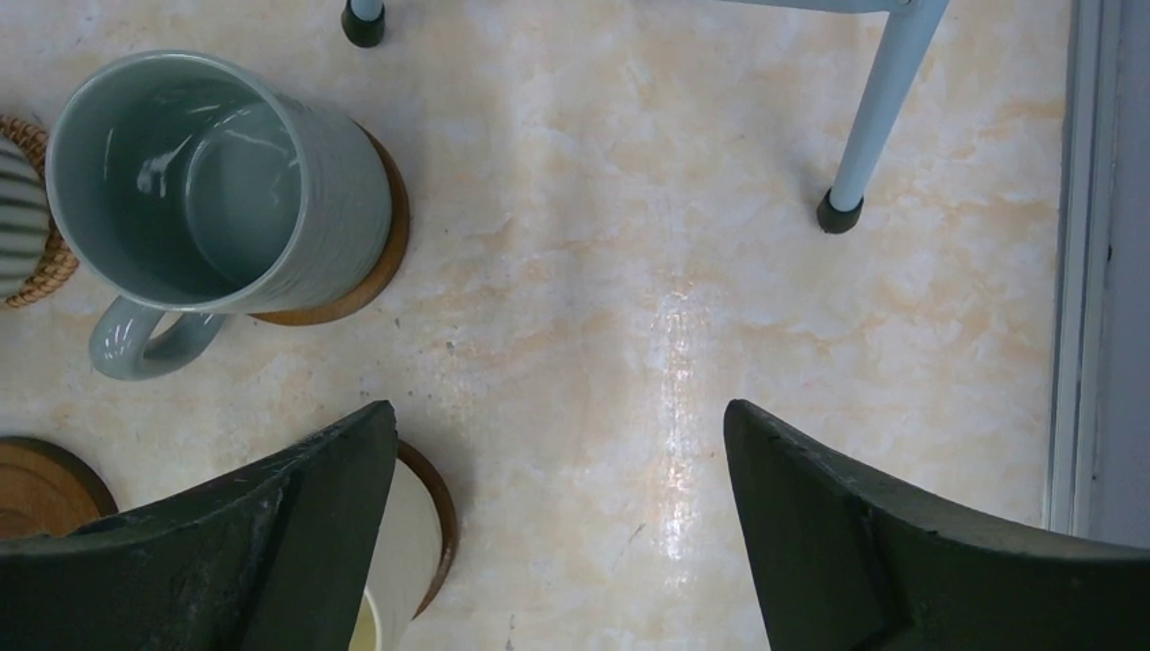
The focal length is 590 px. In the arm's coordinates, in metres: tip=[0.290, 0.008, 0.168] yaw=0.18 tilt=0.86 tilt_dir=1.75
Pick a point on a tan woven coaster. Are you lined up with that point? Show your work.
Tan woven coaster: pixel (57, 263)
Going straight down, the gripper lands at: (566, 367)
Gap right in the image ~ -0.257 m
Gap up in the image ~ 0.052 m
Image right, in the arm's axes = (cos(yaw), sin(yaw)) = (cos(0.18), sin(0.18)) = (0.984, 0.179)
Image up, in the arm's axes = (-sin(yaw), cos(yaw)) = (-0.179, 0.984)
Move = gap right * image right + gap up * image up = -0.257 * (0.984, 0.179) + 0.052 * (-0.179, 0.984) = (-0.262, 0.005) m
New position = tip + move = (0.290, 0.008) + (-0.262, 0.005) = (0.028, 0.013) m
Length of the move = sqrt((-0.262)**2 + 0.005**2) = 0.262 m
Lined up (within 0.02 m)? 0.262 >= 0.02, so no
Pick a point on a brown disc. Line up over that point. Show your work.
Brown disc: pixel (53, 494)
Going straight down, the gripper lands at: (566, 367)
Gap right in the image ~ -0.261 m
Gap up in the image ~ -0.065 m
Image right, in the arm's axes = (cos(yaw), sin(yaw)) = (cos(0.18), sin(0.18)) = (0.984, 0.179)
Image up, in the arm's axes = (-sin(yaw), cos(yaw)) = (-0.179, 0.984)
Move = gap right * image right + gap up * image up = -0.261 * (0.984, 0.179) + (-0.065) * (-0.179, 0.984) = (-0.245, -0.111) m
New position = tip + move = (0.290, 0.008) + (-0.245, -0.111) = (0.045, -0.103) m
Length of the move = sqrt((-0.245)**2 + (-0.111)**2) = 0.269 m
Lined up already (within 0.02 m)? 0.269 >= 0.02, so no
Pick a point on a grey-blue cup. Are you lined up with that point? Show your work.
Grey-blue cup: pixel (221, 195)
Going straight down, the gripper lands at: (566, 367)
Gap right in the image ~ -0.166 m
Gap up in the image ~ 0.083 m
Image right, in the arm's axes = (cos(yaw), sin(yaw)) = (cos(0.18), sin(0.18)) = (0.984, 0.179)
Image up, in the arm's axes = (-sin(yaw), cos(yaw)) = (-0.179, 0.984)
Move = gap right * image right + gap up * image up = -0.166 * (0.984, 0.179) + 0.083 * (-0.179, 0.984) = (-0.178, 0.052) m
New position = tip + move = (0.290, 0.008) + (-0.178, 0.052) = (0.112, 0.060) m
Length of the move = sqrt((-0.178)**2 + 0.052**2) = 0.185 m
Lined up (within 0.02 m)? 0.185 >= 0.02, so no
